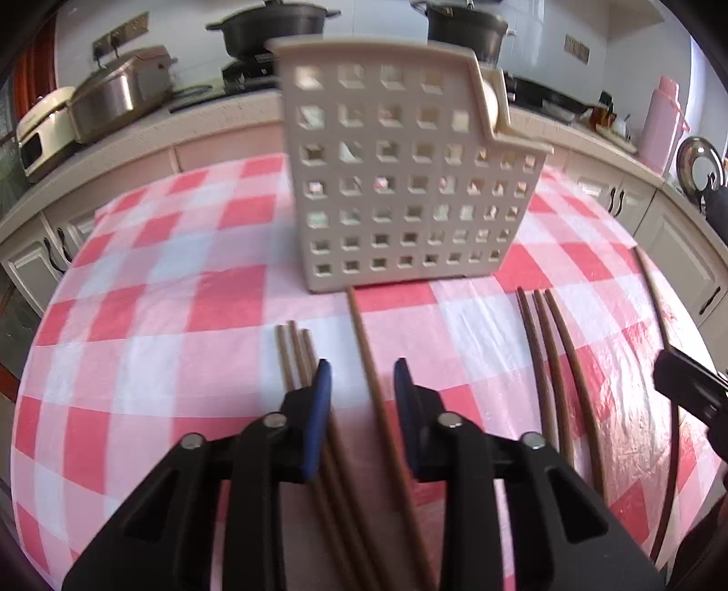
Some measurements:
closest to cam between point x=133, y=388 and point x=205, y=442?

point x=205, y=442

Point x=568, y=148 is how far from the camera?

39.3cm

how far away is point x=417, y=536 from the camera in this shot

9.1cm

